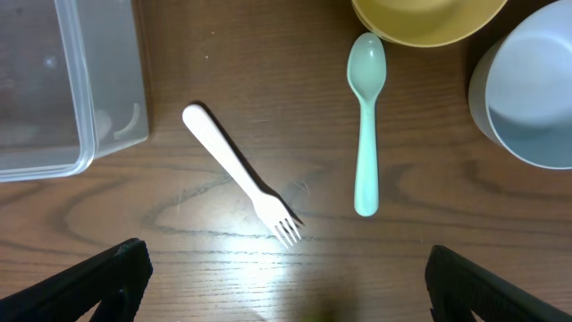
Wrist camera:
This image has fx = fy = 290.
1. Sideways, where's the white fork compared to the fingertips, in centimetres?
4.0cm left.
2. Please estimate how far the white fork lies ahead of the gripper tips along its pointing axis. (Unit: centimetres)
16.9cm.
